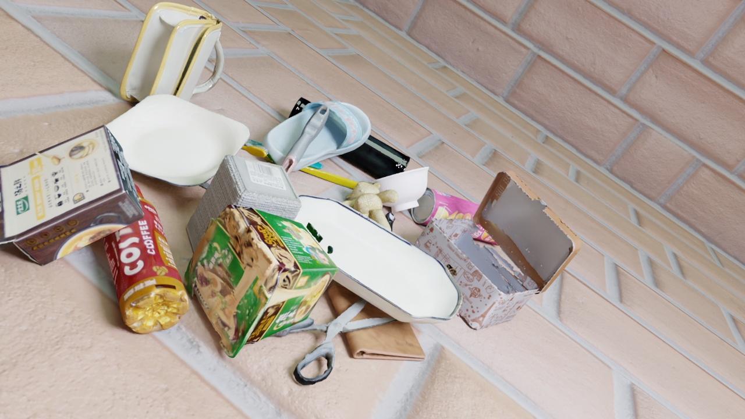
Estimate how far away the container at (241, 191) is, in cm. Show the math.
Edge pixels: (186, 230), (298, 196)
True span across the line of sight ≈ 13.6 cm
Apparent span = √((298 − 186)² + (230 − 196)²) = 117 px
Focal length ≈ 530 px
Distance from the camera = focal length × true span / apparent span = 530 × 13.6 / 117 = 61.6 cm
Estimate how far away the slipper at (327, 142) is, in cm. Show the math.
Edge pixels: (266, 150), (366, 115)
True span across the line of sight ≈ 18.2 cm
Apparent span = √((366 − 266)² + (150 − 115)²) = 106 px
Distance from the camera = focal length × true span / apparent span = 530 × 18.2 / 106 = 91.0 cm
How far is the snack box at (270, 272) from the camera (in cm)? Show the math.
Edge pixels: (200, 306), (316, 239)
True span across the line of sight ≈ 13.9 cm
Apparent span = √((316 − 200)² + (306 − 239)²) = 134 px
Distance from the camera = focal length × true span / apparent span = 530 × 13.9 / 134 = 55.0 cm
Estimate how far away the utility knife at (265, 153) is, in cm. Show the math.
Edge pixels: (244, 144), (319, 169)
True span across the line of sight ≈ 13.5 cm
Apparent span = √((319 − 244)² + (169 − 144)²) = 79 px
Distance from the camera = focal length × true span / apparent span = 530 × 13.5 / 79 = 90.6 cm
